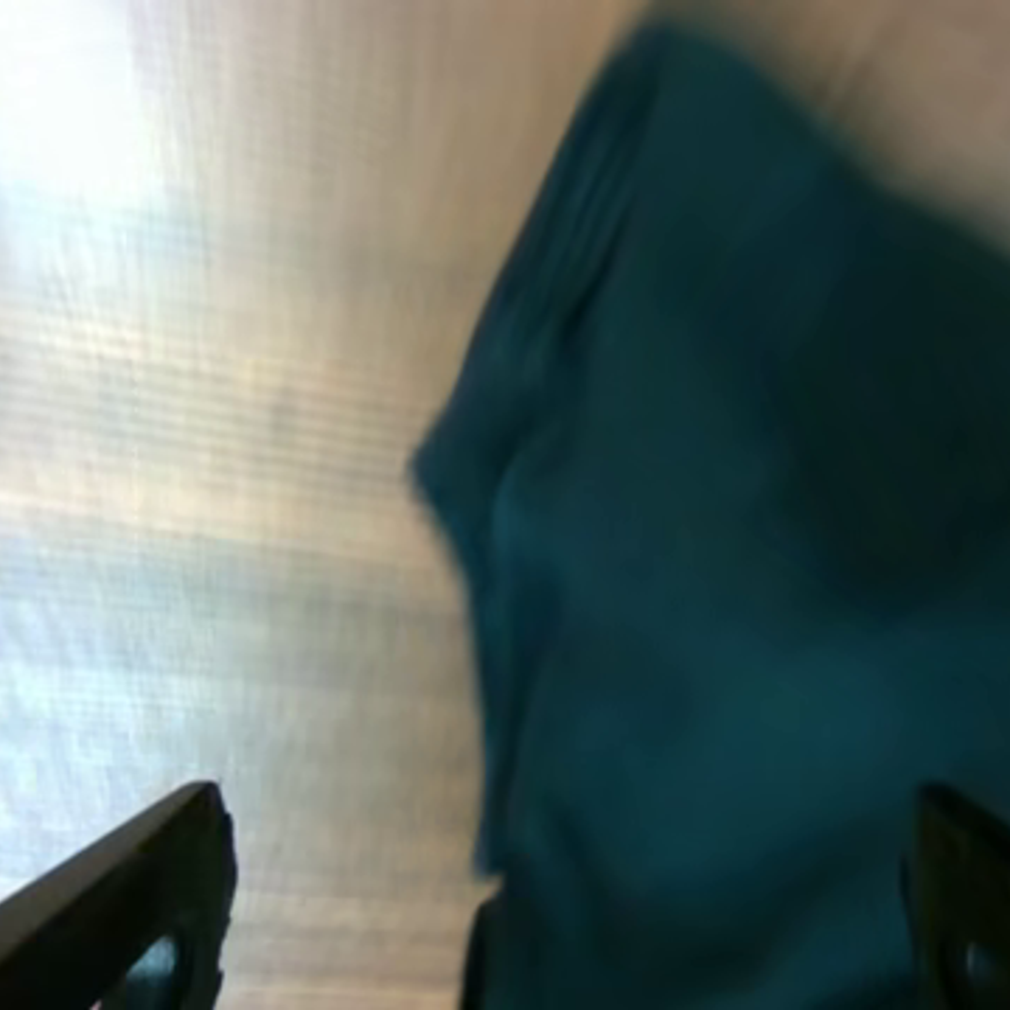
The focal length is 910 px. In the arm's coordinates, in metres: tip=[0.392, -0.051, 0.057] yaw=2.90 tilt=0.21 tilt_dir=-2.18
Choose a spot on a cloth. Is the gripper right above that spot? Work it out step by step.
Cloth: pixel (896, 531)
Where the gripper would land: (541, 602)
Gap right in the picture ≈ 0.063 m
Gap up in the picture ≈ 0.011 m
Picture right, in the arm's axes = (cos(yaw), sin(yaw)) = (cos(2.90), sin(2.90)) = (-0.971, 0.239)
Picture up, in the arm's axes = (-sin(yaw), cos(yaw)) = (-0.239, -0.971)
Move = gap right * picture right + gap up * picture up = 0.063 * (-0.971, 0.239) + 0.011 * (-0.239, -0.971) = (-0.064, 0.004) m
Goal = tip + move = (0.392, -0.051) + (-0.064, 0.004) = (0.328, -0.047) m
Length of the move = sqrt((-0.064)^2 + 0.004^2) = 0.064 m
Lined up (within 0.02 m)? 0.064 >= 0.02, so no
